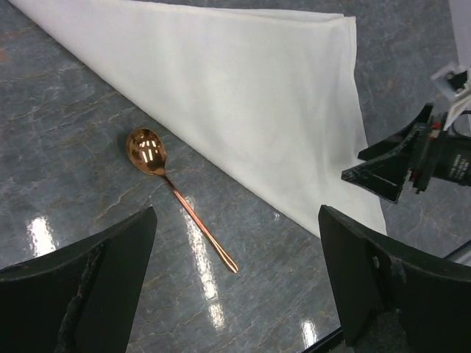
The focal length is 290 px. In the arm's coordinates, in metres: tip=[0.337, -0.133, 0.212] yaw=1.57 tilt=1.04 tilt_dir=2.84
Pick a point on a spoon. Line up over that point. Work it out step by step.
Spoon: at (144, 146)
Spot straight below the gripper: (159, 208)
Offset right in the image ≈ -0.023 m
Offset up in the image ≈ 0.064 m
Image right, in the arm's axes = (cos(yaw), sin(yaw)) = (cos(1.57), sin(1.57)) = (0.001, 1.000)
Image up, in the arm's axes = (-sin(yaw), cos(yaw)) = (-1.000, 0.001)
Move = offset right * image right + offset up * image up = -0.023 * (0.001, 1.000) + 0.064 * (-1.000, 0.001) = (-0.064, -0.023) m
Goal = tip + move = (0.337, -0.133) + (-0.064, -0.023) = (0.273, -0.156) m
Length of the move = sqrt((-0.064)^2 + (-0.023)^2) = 0.068 m
Lined up already (within 0.02 m)? 0.068 >= 0.02, so no
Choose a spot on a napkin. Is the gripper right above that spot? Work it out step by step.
Napkin: at (252, 86)
Spot straight below the gripper: (159, 208)
Offset right in the image ≈ 0.120 m
Offset up in the image ≈ 0.164 m
Image right, in the arm's axes = (cos(yaw), sin(yaw)) = (cos(1.57), sin(1.57)) = (0.001, 1.000)
Image up, in the arm's axes = (-sin(yaw), cos(yaw)) = (-1.000, 0.001)
Move = offset right * image right + offset up * image up = 0.120 * (0.001, 1.000) + 0.164 * (-1.000, 0.001) = (-0.164, 0.120) m
Goal = tip + move = (0.337, -0.133) + (-0.164, 0.120) = (0.173, -0.013) m
Length of the move = sqrt((-0.164)^2 + 0.120^2) = 0.203 m
Lined up (within 0.02 m)? 0.203 >= 0.02, so no
